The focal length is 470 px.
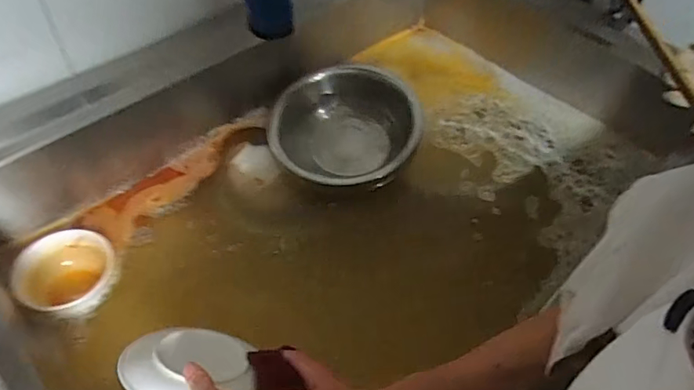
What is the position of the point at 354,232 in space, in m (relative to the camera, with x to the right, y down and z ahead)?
(0.011, 0.059, 0.736)

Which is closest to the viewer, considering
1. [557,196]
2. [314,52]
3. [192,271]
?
[192,271]

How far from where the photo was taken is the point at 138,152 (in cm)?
76.6

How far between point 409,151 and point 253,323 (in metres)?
0.361

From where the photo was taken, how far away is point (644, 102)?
0.790 metres

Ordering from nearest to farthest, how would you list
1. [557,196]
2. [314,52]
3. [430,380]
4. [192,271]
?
[430,380] < [192,271] < [557,196] < [314,52]

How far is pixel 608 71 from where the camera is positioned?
81.5cm

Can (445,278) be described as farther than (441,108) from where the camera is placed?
No

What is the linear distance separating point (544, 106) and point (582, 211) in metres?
0.204

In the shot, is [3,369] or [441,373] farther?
[3,369]

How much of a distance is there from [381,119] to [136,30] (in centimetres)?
43.5

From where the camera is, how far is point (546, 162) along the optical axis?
823 millimetres

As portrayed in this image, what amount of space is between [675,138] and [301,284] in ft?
2.066

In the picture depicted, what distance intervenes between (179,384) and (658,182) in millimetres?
447

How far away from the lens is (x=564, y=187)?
2.616 feet

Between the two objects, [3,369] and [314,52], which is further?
[314,52]

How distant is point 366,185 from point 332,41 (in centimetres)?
31.2

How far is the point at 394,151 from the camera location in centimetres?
84.3

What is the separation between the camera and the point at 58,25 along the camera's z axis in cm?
68.6

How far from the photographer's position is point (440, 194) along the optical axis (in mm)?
769

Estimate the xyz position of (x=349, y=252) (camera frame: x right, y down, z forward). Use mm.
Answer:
(3, 88, 726)

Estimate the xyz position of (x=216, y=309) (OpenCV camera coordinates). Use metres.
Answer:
(-0.186, 0.163, 0.665)

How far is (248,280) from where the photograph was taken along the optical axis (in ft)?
2.257
